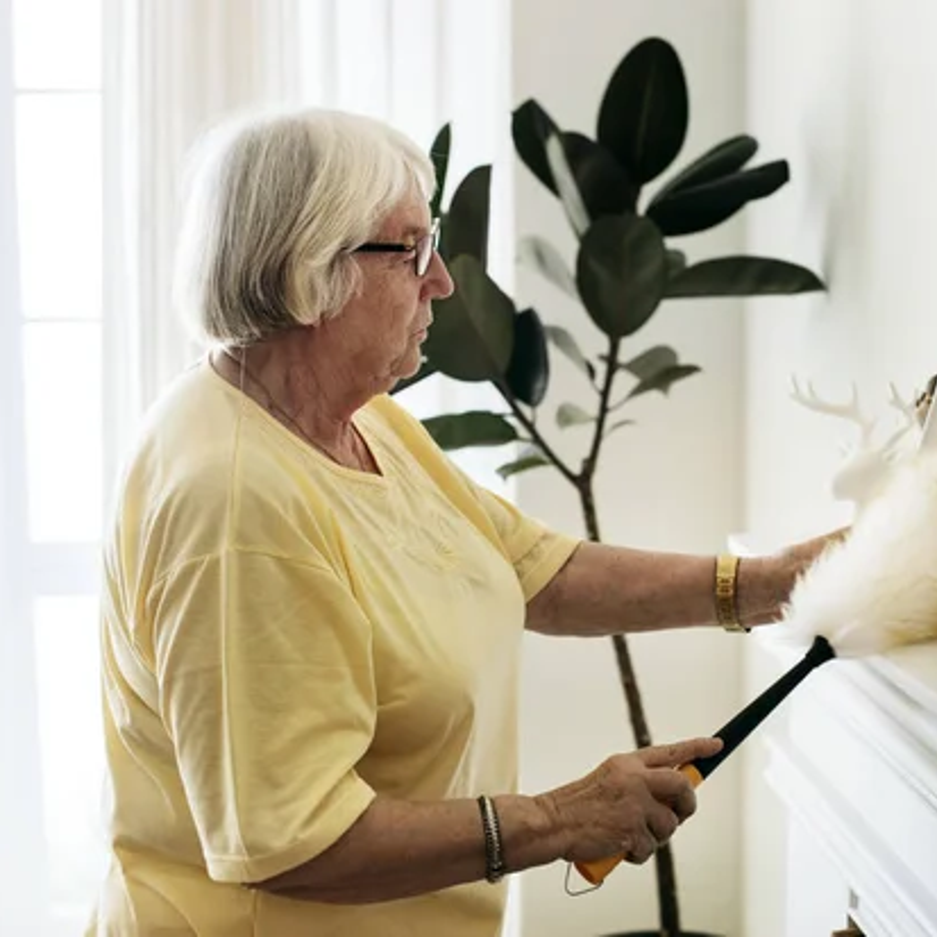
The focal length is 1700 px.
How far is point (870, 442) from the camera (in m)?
1.682
